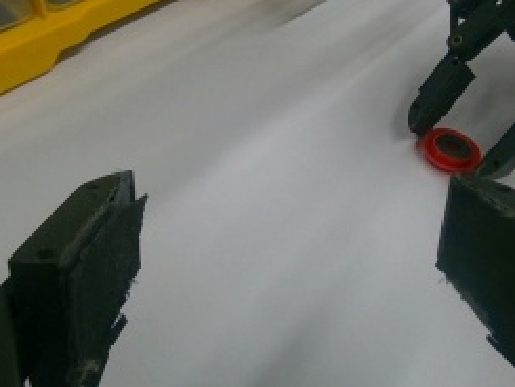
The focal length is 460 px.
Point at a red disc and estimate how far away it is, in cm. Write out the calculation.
Location: (452, 154)
Endpoints: (423, 150), (478, 150)
Span in the image = 478 − 423 = 55 px
Actual span ≈ 2.8 cm
Distance from the camera = focal length × actual span / span in the image = 460 × 2.8 / 55 = 23.4 cm
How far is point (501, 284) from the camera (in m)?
0.083
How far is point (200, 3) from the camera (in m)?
0.322
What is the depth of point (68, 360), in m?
0.072
